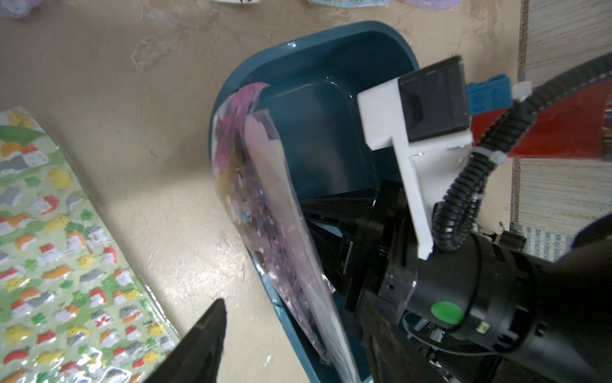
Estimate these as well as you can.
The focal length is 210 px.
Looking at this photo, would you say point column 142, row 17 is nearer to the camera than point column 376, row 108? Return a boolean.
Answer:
False
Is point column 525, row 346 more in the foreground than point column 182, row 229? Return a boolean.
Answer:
True
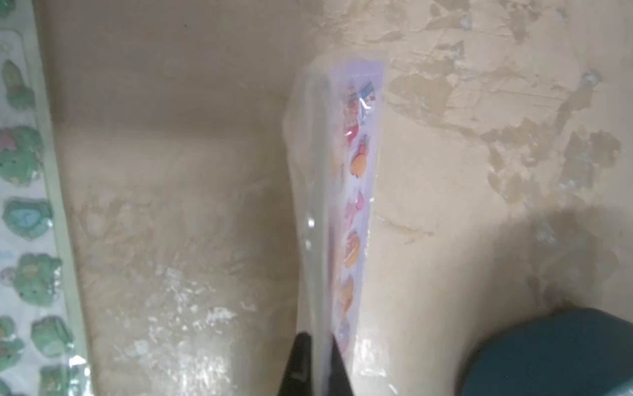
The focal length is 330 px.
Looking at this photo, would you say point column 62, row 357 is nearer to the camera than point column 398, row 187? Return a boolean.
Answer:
True
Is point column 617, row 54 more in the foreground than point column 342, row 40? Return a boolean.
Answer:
False
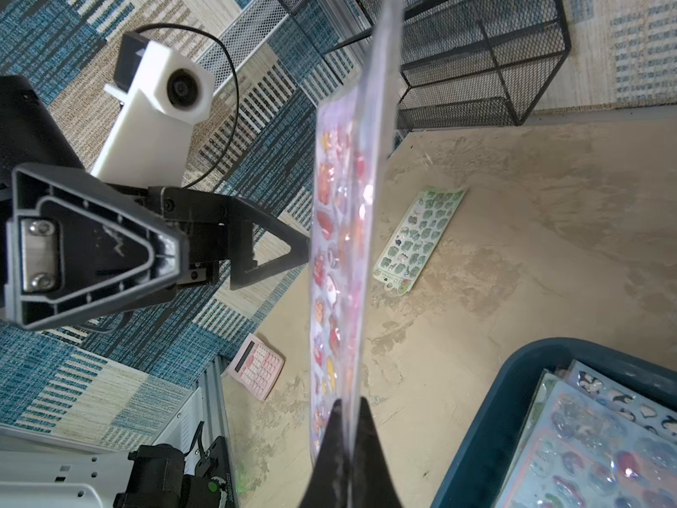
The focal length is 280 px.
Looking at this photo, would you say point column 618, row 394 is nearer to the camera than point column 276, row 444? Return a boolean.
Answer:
True
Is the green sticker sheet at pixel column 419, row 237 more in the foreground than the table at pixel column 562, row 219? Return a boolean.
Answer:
False
